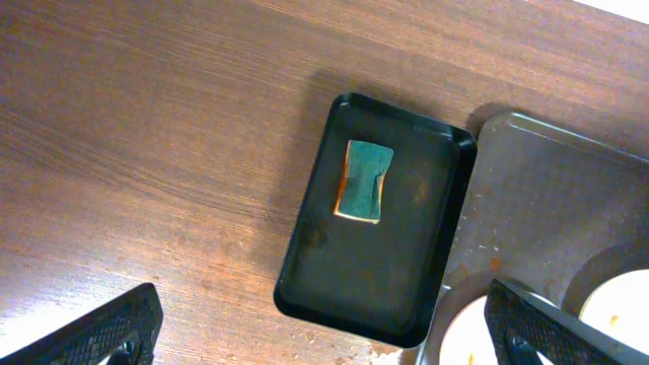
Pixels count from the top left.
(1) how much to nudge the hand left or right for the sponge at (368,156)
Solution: right by 5.1 centimeters
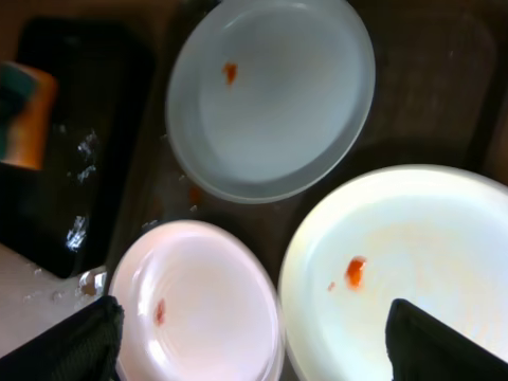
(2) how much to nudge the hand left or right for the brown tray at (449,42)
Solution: right by 14.5 centimeters
